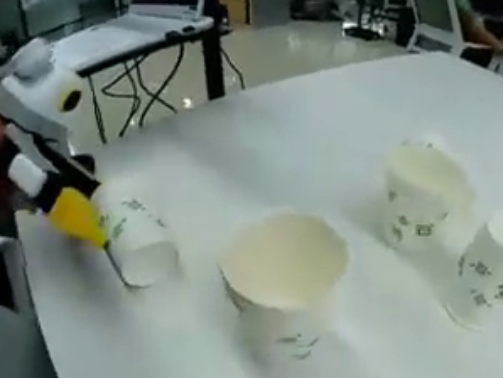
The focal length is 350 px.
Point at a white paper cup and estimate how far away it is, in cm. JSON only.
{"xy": [429, 188], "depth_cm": 27.0}
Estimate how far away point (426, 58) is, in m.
0.871
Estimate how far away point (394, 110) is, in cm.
57.1
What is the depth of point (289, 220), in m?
0.216
